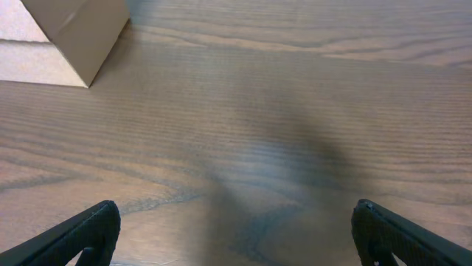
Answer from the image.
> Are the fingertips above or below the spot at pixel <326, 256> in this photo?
In the photo, the fingertips are above the spot at pixel <326, 256>.
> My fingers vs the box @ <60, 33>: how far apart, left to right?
Should be 15.7 cm to the left.
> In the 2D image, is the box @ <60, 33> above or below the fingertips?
The box @ <60, 33> appears above the fingertips in the 2D image.
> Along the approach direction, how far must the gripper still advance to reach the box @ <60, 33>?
Something like 15.7 cm.
